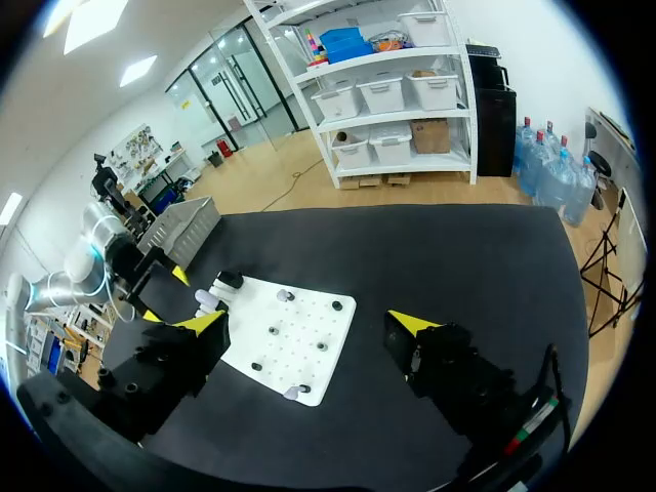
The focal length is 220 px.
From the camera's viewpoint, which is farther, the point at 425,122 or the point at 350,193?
the point at 350,193

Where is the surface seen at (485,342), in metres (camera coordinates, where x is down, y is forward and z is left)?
(0.124, 0.176, -0.204)

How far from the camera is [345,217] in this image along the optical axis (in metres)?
0.414

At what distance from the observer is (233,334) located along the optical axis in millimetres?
316

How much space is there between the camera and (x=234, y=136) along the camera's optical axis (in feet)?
13.147

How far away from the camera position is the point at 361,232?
0.373 m

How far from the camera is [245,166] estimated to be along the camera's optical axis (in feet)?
10.573

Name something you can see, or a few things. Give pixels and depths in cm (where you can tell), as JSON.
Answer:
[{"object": "board", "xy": [309, 353], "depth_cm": 25.6}, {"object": "grey box", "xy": [186, 219]}]

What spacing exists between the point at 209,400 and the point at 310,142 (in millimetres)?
3094

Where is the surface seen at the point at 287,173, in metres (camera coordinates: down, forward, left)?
(-0.763, 2.441, 0.316)

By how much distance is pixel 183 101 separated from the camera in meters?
3.466

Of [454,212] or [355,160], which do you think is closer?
[454,212]

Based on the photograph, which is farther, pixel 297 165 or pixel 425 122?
pixel 297 165

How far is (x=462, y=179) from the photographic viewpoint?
135.2 cm

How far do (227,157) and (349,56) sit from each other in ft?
12.762

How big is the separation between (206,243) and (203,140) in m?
4.868

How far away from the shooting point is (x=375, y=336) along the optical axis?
0.807ft

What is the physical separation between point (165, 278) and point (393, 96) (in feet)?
4.877
